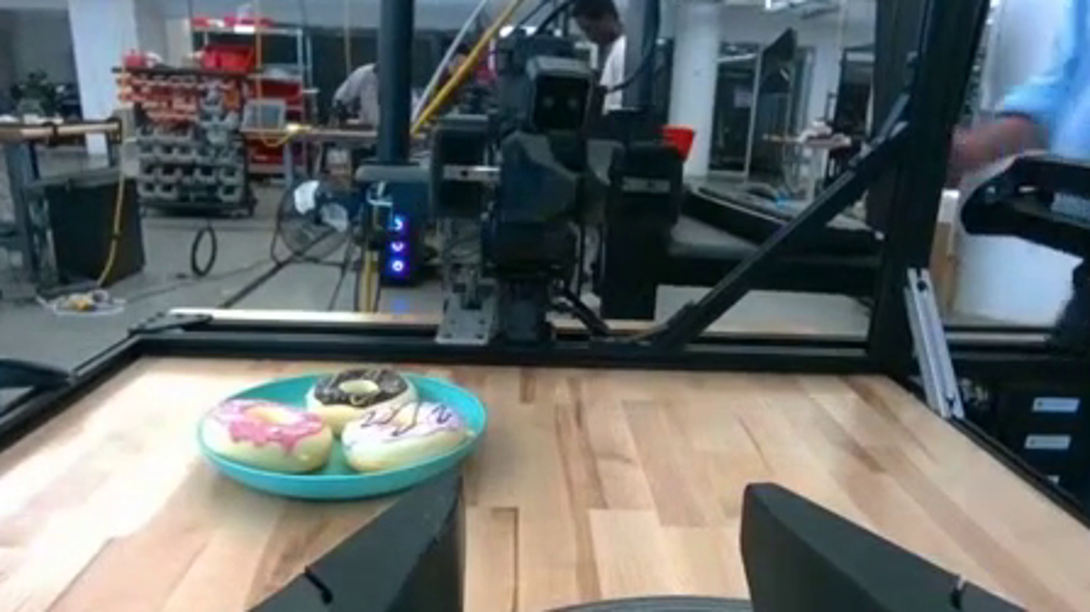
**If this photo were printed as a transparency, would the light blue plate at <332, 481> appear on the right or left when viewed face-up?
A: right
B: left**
B

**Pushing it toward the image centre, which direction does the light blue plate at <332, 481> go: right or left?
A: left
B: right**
B

